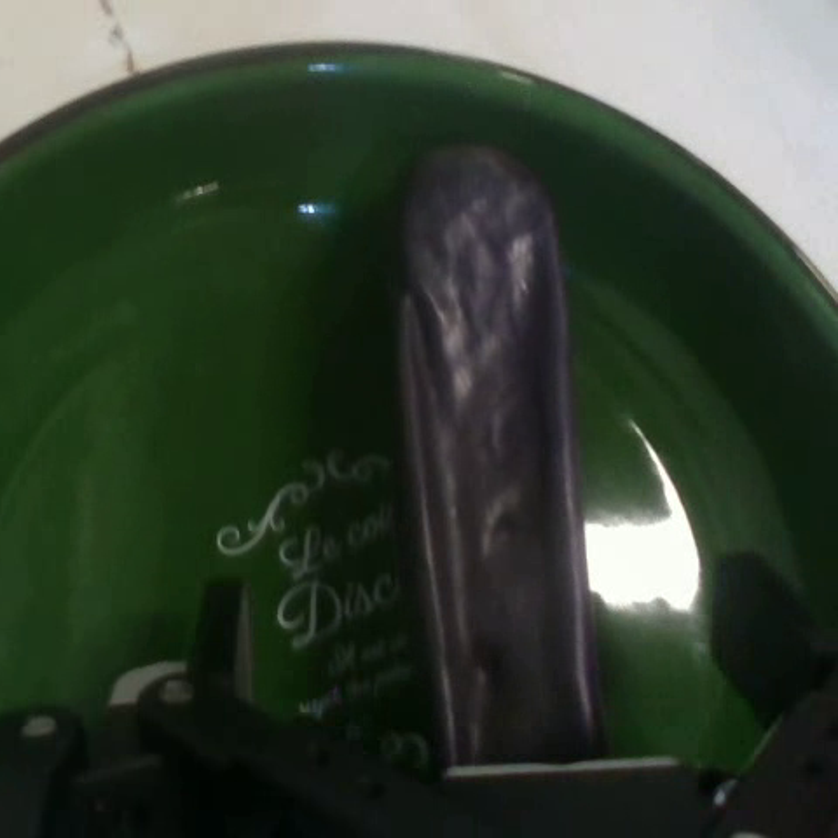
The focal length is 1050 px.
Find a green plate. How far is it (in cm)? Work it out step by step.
Location: (98, 391)
Opposite edges: (239, 55), (296, 712)
Span in pixels = sqrt((296 - 239)**2 + (712 - 55)**2) = 659 px
Physical span ~ 13.2 cm
Depth = focal length * physical span / span in pixels = 1050 * 13.2 / 659 = 21.0 cm
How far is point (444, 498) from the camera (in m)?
0.183
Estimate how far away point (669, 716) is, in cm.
21.2
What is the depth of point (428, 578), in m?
0.181
